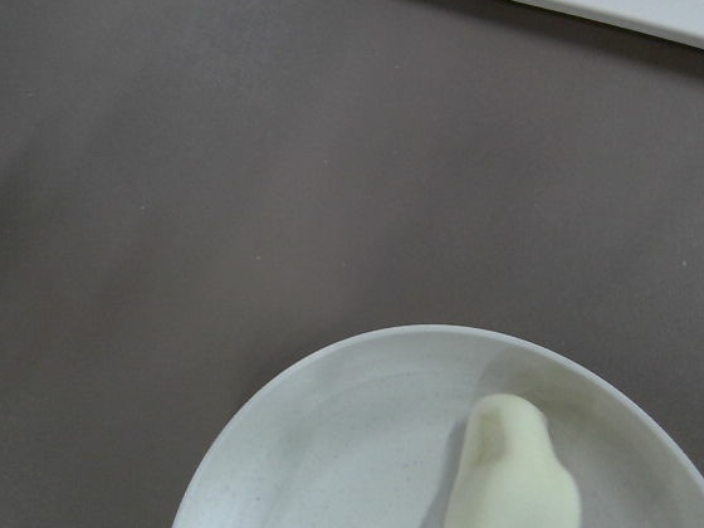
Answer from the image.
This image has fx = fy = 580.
Query: Along the viewing direction, how far away is the plate seen at column 318, row 470 in centimeters? Round it. Say it as you would aloud.
Result: Twenty-four centimetres.
Query: How much distance separates the camera from the bun seen at column 514, row 495 in centimeters? Round it. Say it as you would aloud.
Result: Twenty-two centimetres.
Query: Tell me the distance between the camera and the surface at column 68, row 136. Answer in centimeters. Round it. Say it as you would aloud.
Result: Thirty-six centimetres.
